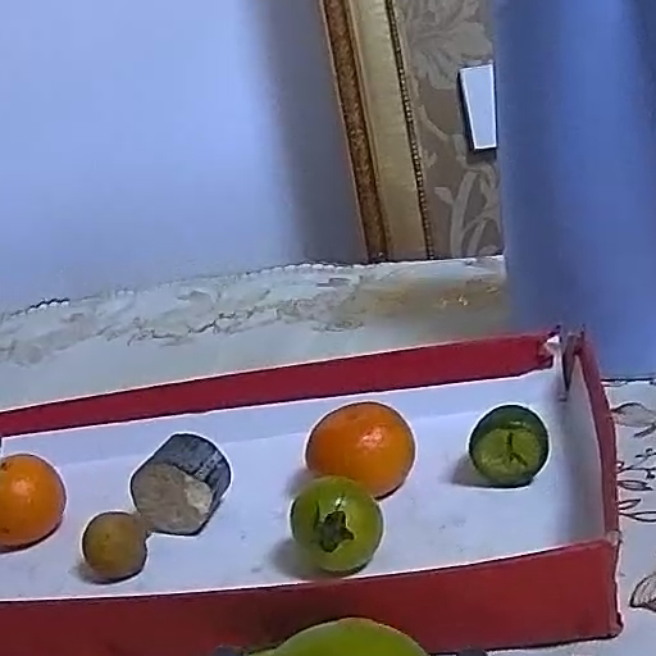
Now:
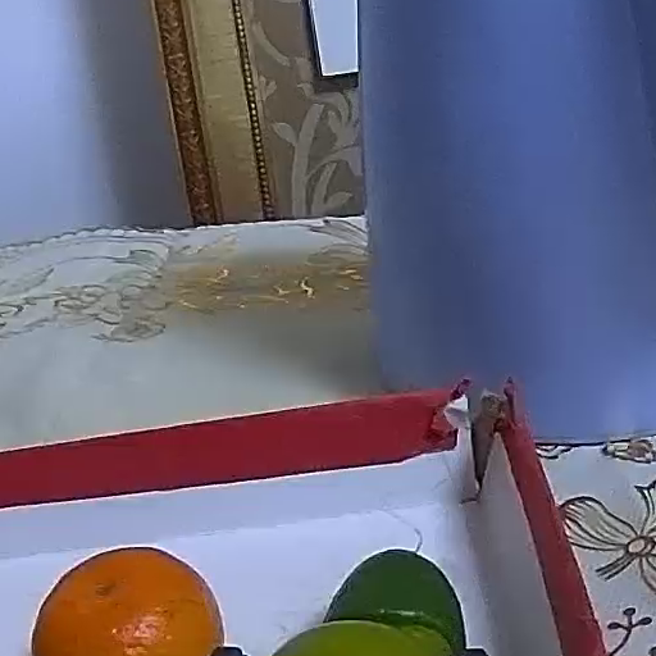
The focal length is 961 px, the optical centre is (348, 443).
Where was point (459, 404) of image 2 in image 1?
[554, 340]
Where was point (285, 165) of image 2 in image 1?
[445, 221]
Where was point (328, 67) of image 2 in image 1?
[478, 141]
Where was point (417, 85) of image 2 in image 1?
[531, 154]
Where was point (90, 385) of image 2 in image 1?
[314, 354]
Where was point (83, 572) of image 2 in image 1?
[335, 413]
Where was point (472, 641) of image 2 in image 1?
[555, 461]
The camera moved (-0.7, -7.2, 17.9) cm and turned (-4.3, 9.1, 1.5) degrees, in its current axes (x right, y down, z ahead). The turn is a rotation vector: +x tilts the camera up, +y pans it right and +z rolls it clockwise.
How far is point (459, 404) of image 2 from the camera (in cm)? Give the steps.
Match in image 1: (554, 340)
Lens distortion: small
Corrected for the turn = (554, 340) rotated by (4.3, -9.1, -1.5) degrees = (396, 266)
Disparity in y = 266 - 404 = -138 px
Pixels from centre = 266 - 443 = -177 px
Depth = (focal length * move down - pixels from centre * move ahead) / disparity = (961 * (-7.2) - (-177) * 17.9) / (-138) = (-6919.2 - (-3168.3)) / (-138) = -3750.9 / (-138) = 27.2 cm
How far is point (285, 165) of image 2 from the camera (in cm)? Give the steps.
Match in image 1: (445, 221)
Lens distortion: too large to triangulate
Depth by eye ≈ 82.8 cm
